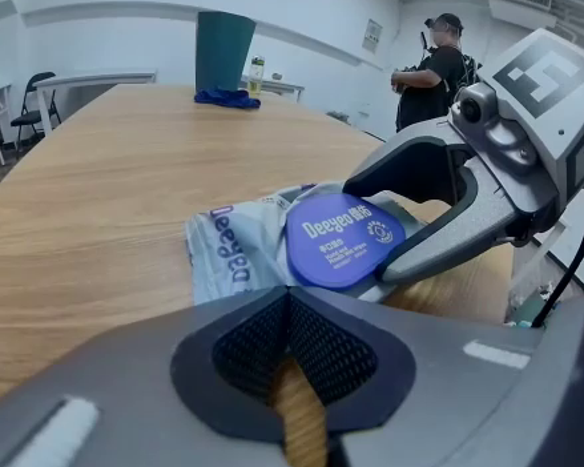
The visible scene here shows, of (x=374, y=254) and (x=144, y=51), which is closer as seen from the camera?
(x=374, y=254)

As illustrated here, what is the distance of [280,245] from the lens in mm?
125

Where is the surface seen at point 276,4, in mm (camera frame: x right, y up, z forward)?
(-178, 2793, 1475)

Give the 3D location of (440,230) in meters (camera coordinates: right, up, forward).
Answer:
(0.085, -0.002, 0.102)

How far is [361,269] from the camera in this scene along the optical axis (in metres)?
0.12

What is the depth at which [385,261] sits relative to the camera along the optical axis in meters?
0.12

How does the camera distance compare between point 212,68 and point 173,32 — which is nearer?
point 212,68

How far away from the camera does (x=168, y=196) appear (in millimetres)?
168

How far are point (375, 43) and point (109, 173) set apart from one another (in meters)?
4.49

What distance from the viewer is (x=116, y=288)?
100 millimetres

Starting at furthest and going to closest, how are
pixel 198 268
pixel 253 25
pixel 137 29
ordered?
pixel 137 29 → pixel 253 25 → pixel 198 268

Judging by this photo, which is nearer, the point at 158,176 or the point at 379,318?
the point at 379,318

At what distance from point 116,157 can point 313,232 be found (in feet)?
0.84

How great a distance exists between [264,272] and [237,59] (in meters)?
0.73

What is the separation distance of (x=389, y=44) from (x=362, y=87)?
109.1 cm

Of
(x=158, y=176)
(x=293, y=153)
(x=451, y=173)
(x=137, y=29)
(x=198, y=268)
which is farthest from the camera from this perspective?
(x=137, y=29)

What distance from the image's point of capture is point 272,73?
225.6 centimetres

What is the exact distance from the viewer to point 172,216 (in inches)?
6.04

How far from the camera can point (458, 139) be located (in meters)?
0.12

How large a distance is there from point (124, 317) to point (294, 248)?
10.6 centimetres

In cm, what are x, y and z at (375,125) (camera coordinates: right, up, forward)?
(182.0, 221.7, 366.1)

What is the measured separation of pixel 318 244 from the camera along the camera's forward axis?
0.13 metres

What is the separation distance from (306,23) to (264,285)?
3369 mm
